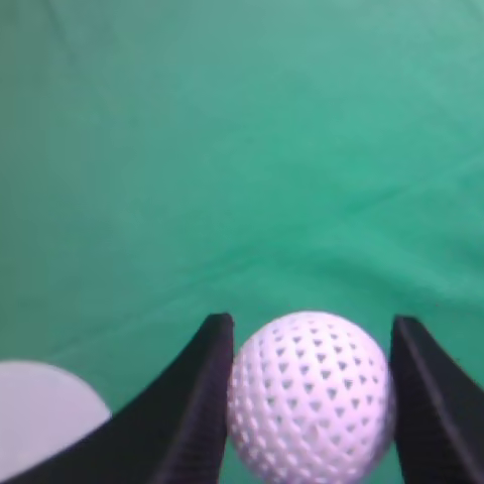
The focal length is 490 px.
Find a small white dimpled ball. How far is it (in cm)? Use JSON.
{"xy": [312, 402], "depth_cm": 9.6}
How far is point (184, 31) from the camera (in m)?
0.292
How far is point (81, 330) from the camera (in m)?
0.279
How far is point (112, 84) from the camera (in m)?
0.291
